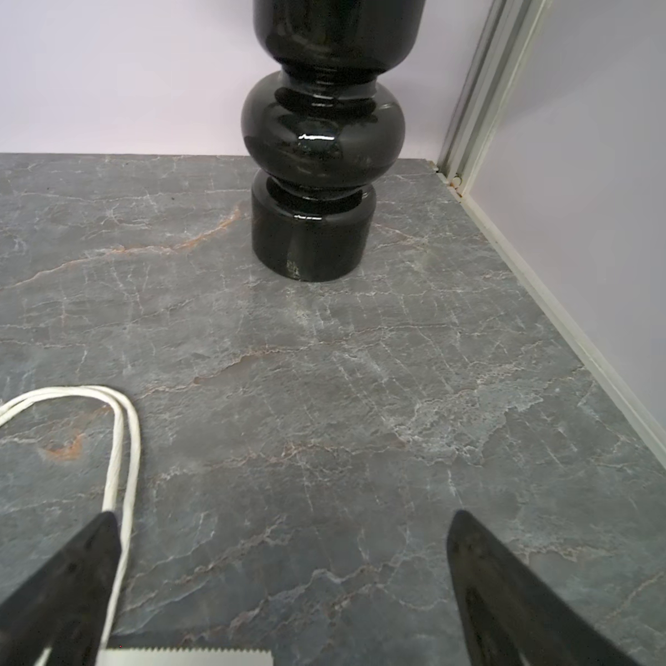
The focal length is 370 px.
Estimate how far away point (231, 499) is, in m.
0.175
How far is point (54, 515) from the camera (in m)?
0.167
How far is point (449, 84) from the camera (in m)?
0.382
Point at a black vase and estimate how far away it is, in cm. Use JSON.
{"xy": [319, 116], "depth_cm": 20.2}
